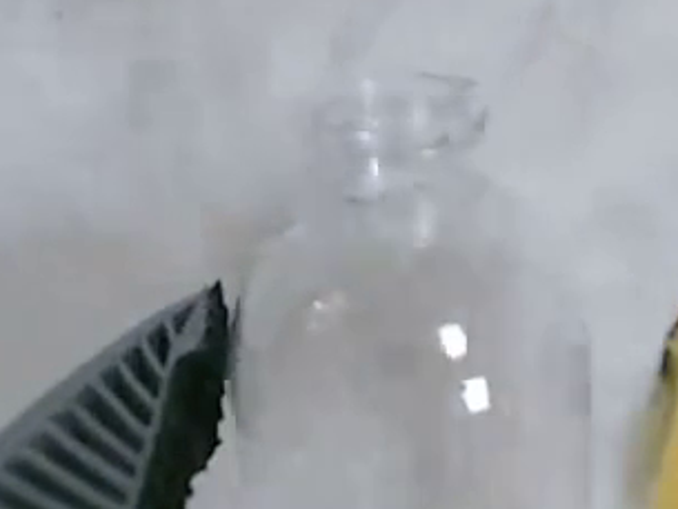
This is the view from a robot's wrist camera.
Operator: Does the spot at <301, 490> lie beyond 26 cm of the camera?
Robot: no
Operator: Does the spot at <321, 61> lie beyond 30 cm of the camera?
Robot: no
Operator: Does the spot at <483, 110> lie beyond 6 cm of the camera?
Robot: yes
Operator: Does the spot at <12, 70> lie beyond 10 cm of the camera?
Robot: yes
